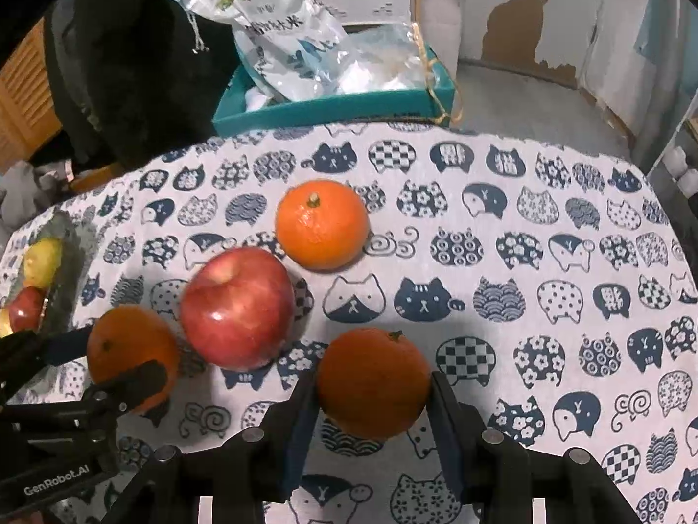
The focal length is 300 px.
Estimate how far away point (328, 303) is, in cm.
20.8
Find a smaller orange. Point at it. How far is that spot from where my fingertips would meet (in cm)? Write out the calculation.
Where the fingertips would meet: at (374, 387), depth ≈ 12.9 cm
Smaller orange: at (373, 384), depth ≈ 10.0 cm
Ahead = object depth − fingertip depth = 10.0 − 12.9 = -2.9 cm
Right of the fingertips ≈ -0.1 cm
Down from the fingertips ≈ -0.9 cm
Straight-line distance = √(ahead² + right² + down²) = √((-2.9)² + (-0.1)² + (-0.9)²) = 3.0 cm
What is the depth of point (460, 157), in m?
0.236
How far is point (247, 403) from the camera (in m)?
0.179
